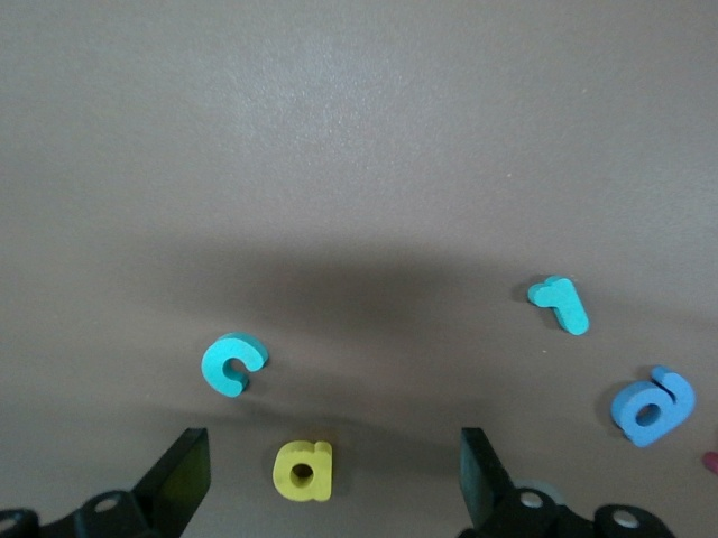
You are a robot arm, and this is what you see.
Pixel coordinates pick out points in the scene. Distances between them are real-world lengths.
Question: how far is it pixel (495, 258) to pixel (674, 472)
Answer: 5.2 inches

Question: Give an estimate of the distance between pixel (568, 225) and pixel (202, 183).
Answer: 5.8 inches

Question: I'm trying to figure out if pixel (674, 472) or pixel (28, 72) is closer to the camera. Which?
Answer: pixel (28, 72)

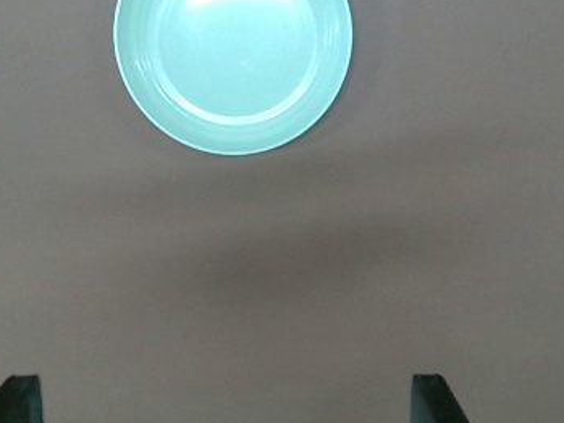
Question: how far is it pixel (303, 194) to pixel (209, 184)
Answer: 3.4 inches

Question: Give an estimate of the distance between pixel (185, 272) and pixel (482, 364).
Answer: 11.6 inches

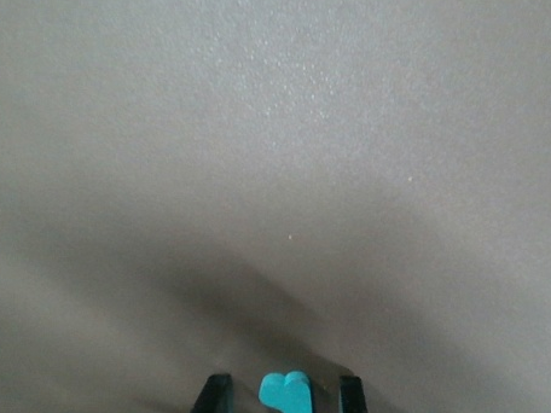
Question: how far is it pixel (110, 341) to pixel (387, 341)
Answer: 3.6 inches

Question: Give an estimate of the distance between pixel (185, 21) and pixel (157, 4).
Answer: 0.4 inches

